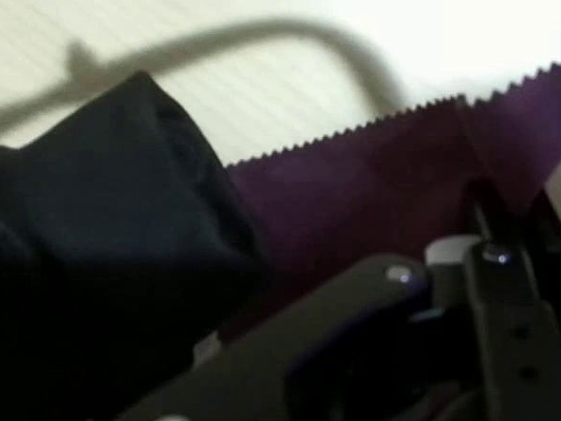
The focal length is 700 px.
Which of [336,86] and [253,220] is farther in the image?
[336,86]

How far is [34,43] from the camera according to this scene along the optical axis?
0.727 feet

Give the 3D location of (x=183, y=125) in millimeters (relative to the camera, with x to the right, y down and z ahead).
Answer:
(-27, -25, 207)

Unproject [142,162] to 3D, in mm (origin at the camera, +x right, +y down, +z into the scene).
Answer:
(-35, -13, 188)

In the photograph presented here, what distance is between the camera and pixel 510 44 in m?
0.214

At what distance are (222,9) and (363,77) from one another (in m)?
0.048

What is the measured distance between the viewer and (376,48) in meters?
0.217

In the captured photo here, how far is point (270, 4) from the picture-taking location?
217 mm

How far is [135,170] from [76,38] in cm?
5.9

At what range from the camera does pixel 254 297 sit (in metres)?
0.191

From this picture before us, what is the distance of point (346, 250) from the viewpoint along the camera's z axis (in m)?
0.175

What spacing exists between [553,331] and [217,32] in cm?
15.4

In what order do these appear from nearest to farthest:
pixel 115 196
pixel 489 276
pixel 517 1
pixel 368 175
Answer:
1. pixel 489 276
2. pixel 368 175
3. pixel 115 196
4. pixel 517 1

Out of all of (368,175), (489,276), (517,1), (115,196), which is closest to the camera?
(489,276)

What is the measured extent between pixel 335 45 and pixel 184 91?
0.049m

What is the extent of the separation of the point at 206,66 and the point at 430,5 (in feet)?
0.240

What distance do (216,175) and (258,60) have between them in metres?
0.049

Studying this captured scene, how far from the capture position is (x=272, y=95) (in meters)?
0.220

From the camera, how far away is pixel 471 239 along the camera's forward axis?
0.440 ft

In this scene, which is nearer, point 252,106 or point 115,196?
point 115,196

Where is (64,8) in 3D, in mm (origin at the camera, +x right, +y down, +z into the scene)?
(-65, -62, 220)

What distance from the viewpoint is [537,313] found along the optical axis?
98 mm

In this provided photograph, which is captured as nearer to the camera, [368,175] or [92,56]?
[368,175]
